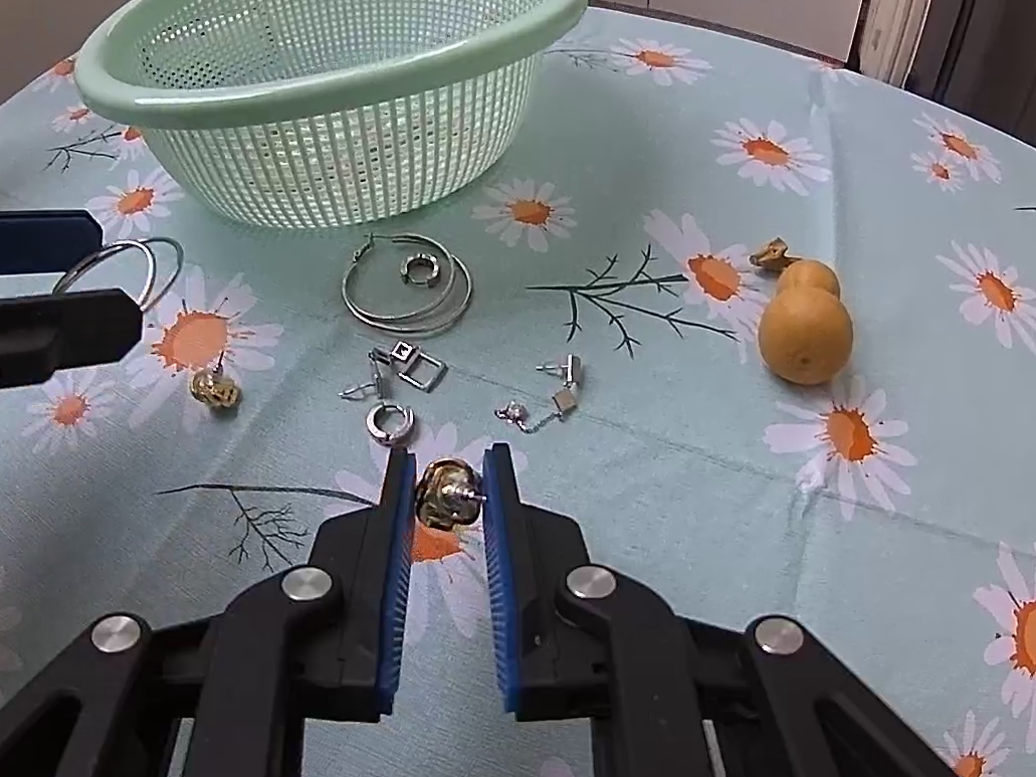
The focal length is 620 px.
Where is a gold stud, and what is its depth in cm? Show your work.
Position in the image: (443, 490)
Opposite edges: (448, 458), (448, 530)
Size in the image = 530 − 458 = 72 px
Real size ≈ 1.5 cm
Distance from the camera = focal length × real size / size in the image = 620 × 1.5 / 72 = 12.9 cm
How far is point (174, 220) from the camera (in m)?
0.25
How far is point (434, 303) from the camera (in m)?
0.21
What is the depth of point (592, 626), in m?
0.07
